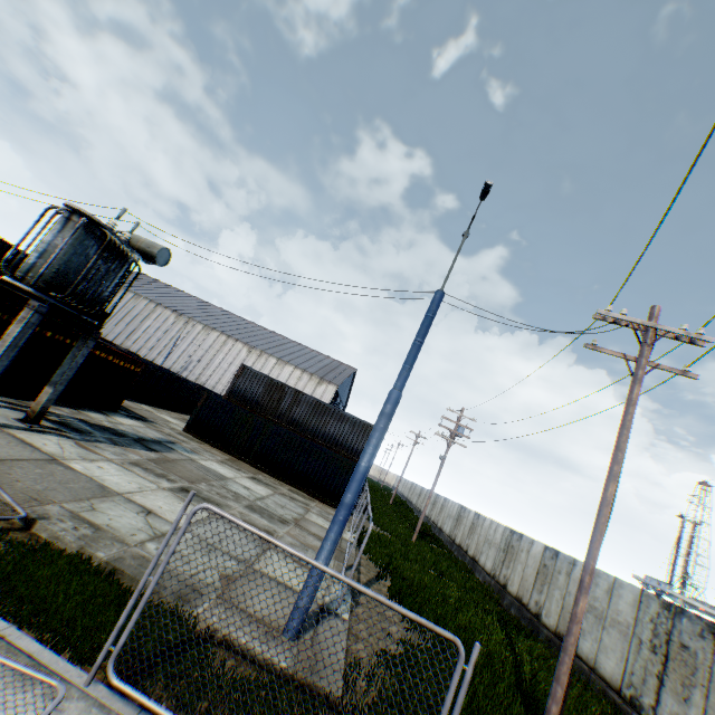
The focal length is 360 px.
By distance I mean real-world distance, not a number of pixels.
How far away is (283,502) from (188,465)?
15.7 ft

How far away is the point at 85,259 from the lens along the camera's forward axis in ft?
36.9

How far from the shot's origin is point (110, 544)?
6.85 metres

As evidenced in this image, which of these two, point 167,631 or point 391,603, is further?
point 167,631

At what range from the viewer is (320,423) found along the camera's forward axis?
26.3 m

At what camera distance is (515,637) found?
40.9 feet

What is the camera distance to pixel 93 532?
6.99m

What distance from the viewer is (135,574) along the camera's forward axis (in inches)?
249

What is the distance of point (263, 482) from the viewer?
65.4 ft

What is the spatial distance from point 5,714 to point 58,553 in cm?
318

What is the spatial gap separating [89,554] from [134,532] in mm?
1519

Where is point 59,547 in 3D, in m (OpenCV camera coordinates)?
(-5.08, 3.25, 6.10)

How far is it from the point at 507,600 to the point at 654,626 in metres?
8.94

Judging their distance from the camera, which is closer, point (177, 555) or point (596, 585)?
point (177, 555)

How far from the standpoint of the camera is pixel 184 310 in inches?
2317

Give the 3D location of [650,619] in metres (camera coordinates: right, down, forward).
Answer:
(8.45, 7.55, 10.30)

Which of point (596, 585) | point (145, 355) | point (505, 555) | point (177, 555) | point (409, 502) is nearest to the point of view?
point (177, 555)

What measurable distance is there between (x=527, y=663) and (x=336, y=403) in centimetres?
5102

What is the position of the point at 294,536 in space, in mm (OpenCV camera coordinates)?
(-2265, 6434, 12828)

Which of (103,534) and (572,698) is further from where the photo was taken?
(572,698)

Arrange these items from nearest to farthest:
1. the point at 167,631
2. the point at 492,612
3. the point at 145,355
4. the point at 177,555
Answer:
the point at 167,631, the point at 177,555, the point at 492,612, the point at 145,355

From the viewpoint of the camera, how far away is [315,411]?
87.1ft

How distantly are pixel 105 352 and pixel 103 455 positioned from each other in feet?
25.0
